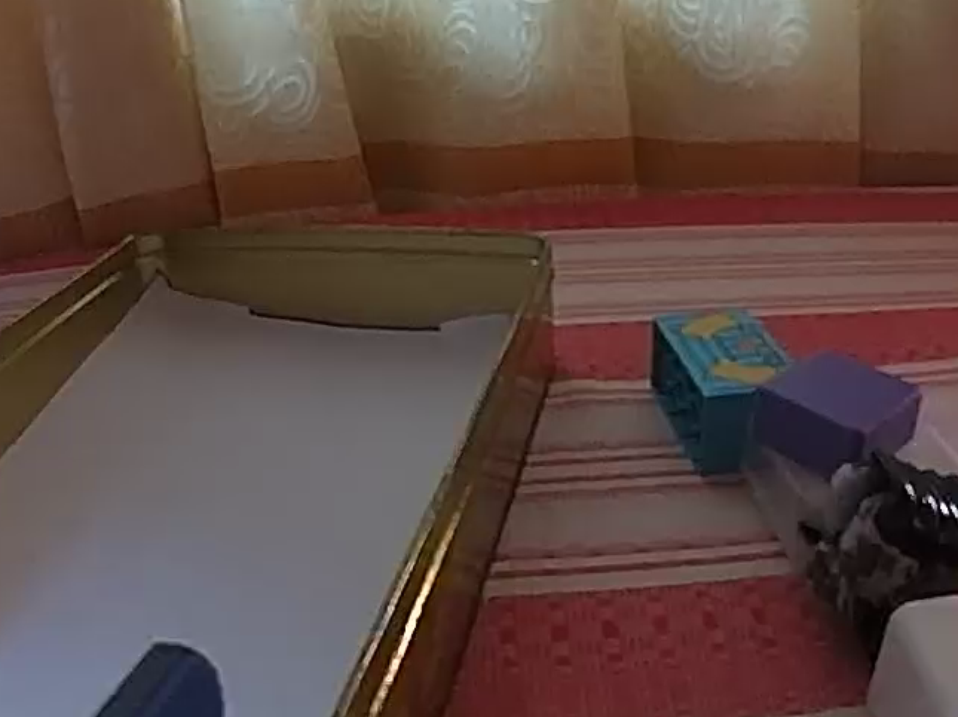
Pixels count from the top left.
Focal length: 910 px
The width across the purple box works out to 4.6 cm.
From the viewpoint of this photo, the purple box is 25.3 cm away.
